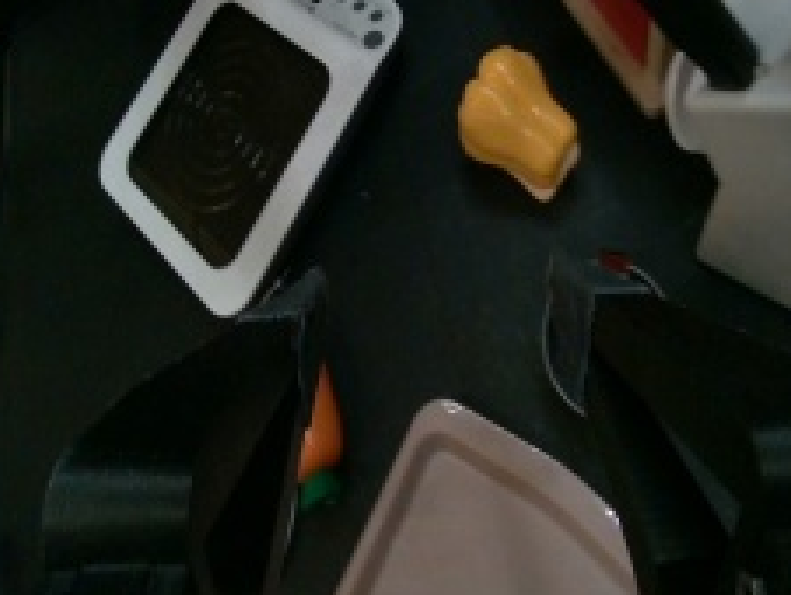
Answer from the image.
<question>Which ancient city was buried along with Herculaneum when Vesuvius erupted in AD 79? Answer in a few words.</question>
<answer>Pompeii</answer>
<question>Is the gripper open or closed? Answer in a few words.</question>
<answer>It is open.</answer>
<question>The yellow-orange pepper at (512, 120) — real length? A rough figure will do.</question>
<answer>It measures roughly 7 cm.</answer>
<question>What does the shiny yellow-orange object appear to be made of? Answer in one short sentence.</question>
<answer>It seems to be made of glossy plastic.</answer>
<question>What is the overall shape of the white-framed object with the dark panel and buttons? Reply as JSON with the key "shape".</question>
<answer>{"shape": "rounded rectangle"}</answer>
